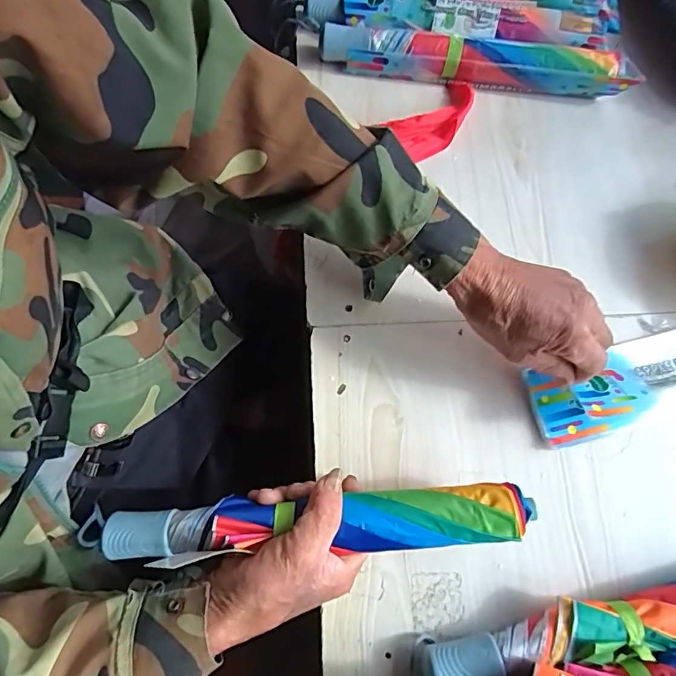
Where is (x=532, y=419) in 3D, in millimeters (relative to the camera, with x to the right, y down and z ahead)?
(186, 78, 454)

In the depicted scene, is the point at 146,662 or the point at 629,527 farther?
the point at 629,527

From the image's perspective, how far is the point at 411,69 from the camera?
1.796ft

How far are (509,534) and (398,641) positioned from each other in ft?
0.451

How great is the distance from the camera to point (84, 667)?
0.332 metres

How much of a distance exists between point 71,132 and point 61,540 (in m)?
0.335

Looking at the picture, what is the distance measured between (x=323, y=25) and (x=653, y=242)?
441mm

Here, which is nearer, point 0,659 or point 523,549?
point 0,659

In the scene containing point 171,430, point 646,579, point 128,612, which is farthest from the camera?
point 171,430

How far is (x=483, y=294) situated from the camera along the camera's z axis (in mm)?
366

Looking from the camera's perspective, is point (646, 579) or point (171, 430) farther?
point (171, 430)

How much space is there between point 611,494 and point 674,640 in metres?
0.116

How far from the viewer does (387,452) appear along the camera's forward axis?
44.6cm

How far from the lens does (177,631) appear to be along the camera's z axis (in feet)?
1.120

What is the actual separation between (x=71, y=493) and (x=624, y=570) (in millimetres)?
491

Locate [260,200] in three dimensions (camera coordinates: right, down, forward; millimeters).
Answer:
(-60, -107, 368)

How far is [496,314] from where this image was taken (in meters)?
0.367

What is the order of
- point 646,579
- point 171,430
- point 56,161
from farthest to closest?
point 171,430 > point 646,579 > point 56,161

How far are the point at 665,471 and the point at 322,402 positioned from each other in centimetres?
33.2

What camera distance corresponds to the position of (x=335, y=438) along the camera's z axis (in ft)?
1.467

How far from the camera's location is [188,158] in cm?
32.4

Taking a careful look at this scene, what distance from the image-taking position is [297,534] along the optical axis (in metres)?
0.353

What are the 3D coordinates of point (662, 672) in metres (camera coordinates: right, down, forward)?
(0.251, 0.259, 0.368)
